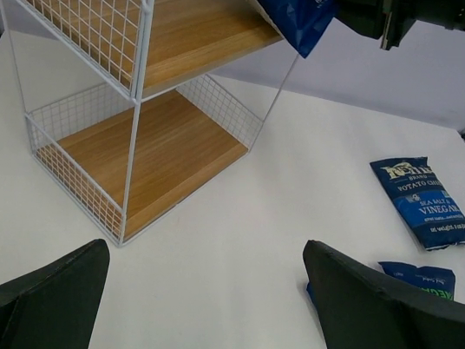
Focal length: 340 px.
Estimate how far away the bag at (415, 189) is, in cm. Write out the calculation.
Physical span ~ 20.8 cm
Edges: (395, 158), (451, 244)
Span in the image = sqrt((451 - 395)**2 + (244 - 158)**2) = 103 px
Depth = focal length * physical span / span in the image = 340 * 20.8 / 103 = 68.7 cm
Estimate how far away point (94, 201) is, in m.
0.442
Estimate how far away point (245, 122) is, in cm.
67.0
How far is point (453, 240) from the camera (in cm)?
60.7
